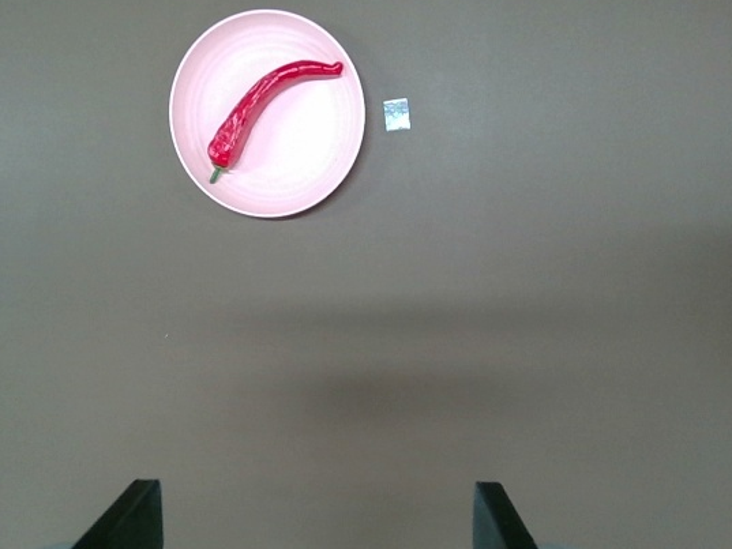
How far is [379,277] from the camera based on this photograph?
559 mm

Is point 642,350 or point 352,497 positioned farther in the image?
point 352,497

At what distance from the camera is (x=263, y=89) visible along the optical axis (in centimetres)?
52.3

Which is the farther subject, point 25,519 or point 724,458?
point 25,519

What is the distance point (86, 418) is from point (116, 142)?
325mm

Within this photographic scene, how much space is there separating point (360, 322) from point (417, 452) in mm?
161

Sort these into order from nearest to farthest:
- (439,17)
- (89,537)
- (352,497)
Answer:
(89,537)
(439,17)
(352,497)

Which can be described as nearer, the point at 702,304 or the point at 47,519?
the point at 702,304

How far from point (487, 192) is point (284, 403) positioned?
31.7 cm

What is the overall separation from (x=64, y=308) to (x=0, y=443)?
202 millimetres

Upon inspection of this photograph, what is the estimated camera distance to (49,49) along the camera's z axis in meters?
0.558

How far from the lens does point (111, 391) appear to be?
0.606 m

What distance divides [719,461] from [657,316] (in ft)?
0.562

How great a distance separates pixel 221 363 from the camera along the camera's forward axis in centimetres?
58.8

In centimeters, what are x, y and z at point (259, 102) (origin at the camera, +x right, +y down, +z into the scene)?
(-10.6, -17.0, 52.8)

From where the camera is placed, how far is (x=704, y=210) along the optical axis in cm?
52.1

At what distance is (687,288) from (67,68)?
682mm

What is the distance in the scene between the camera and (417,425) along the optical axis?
0.577 m

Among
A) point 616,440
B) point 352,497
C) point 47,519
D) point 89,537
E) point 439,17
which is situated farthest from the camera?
point 47,519

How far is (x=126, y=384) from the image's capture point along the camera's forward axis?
0.603 meters

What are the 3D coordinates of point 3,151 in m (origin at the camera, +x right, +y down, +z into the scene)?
(-0.403, -0.137, 0.578)

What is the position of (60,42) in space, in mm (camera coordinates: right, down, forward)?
(-324, -246, 556)

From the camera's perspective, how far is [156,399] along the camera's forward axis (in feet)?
1.974
